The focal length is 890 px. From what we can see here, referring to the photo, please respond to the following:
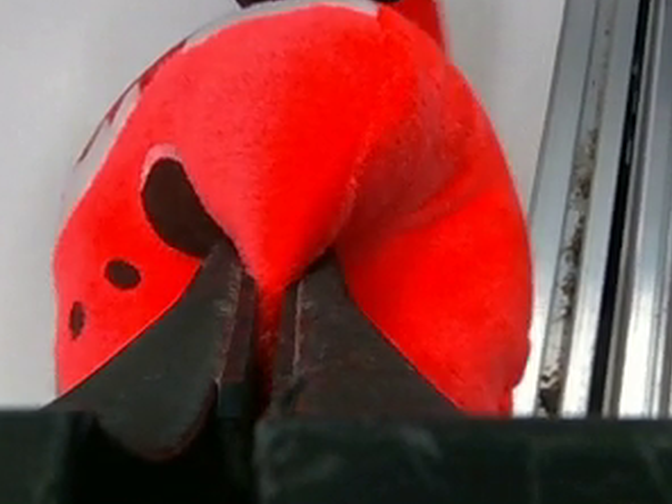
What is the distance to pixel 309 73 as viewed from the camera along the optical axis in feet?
0.438

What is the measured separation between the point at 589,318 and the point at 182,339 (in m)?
0.271

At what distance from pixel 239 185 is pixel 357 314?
0.030 meters

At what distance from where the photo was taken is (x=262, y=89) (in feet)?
0.436

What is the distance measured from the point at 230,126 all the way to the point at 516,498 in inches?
4.10

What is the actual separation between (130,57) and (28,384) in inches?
5.72

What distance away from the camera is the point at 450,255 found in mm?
162

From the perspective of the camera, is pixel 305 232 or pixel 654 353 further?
pixel 654 353

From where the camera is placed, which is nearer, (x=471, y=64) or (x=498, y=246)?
(x=498, y=246)

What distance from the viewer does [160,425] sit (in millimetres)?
74

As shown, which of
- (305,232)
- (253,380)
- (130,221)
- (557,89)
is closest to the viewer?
(253,380)

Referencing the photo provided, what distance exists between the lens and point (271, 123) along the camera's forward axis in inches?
5.07

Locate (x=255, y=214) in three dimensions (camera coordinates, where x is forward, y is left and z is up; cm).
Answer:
(12.2, 1.1, 0.5)

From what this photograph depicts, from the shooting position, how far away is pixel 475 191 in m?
0.167

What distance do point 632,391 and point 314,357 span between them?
26.6 cm

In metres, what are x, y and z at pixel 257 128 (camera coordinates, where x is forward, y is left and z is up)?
(0.129, 0.012, 0.018)

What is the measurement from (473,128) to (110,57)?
0.853 feet

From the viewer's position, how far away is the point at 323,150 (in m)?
0.127

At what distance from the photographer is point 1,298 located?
1.137ft

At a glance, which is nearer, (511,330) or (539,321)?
(511,330)

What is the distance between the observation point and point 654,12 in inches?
15.46

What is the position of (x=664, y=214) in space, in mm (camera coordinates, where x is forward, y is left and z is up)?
(356, -130, 15)

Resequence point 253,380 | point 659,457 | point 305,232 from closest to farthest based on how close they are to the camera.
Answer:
1. point 659,457
2. point 253,380
3. point 305,232
